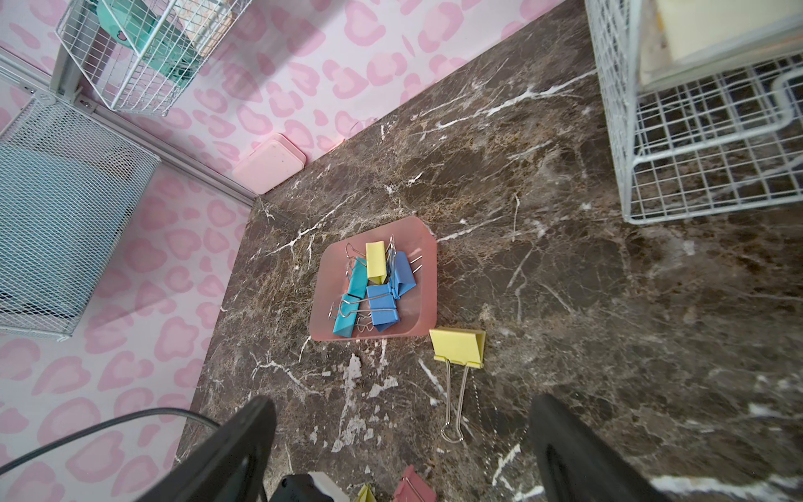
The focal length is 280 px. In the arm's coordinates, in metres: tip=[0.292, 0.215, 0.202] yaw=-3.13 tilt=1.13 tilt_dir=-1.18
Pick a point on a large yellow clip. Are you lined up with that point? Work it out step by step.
Large yellow clip: at (458, 347)
Where the gripper would land if it went straight down: (544, 424)
Offset right in the picture ≈ -0.059 m
Offset up in the picture ≈ 0.061 m
Picture right, in the arm's axes = (cos(yaw), sin(yaw)) = (cos(-3.13), sin(-3.13)) = (-1.000, -0.012)
Picture up, in the arm's axes = (-sin(yaw), cos(yaw)) = (0.012, -1.000)
Move = offset right × picture right + offset up × picture up = -0.059 × (-1.000, -0.012) + 0.061 × (0.012, -1.000) = (0.060, -0.060) m
New position = tip + move = (0.292, 0.215) + (0.060, -0.060) = (0.352, 0.155) m
Distance to move = √(0.060² + (-0.060)²) = 0.085 m
Lined up (within 0.02 m)? 0.085 ≥ 0.02, so no
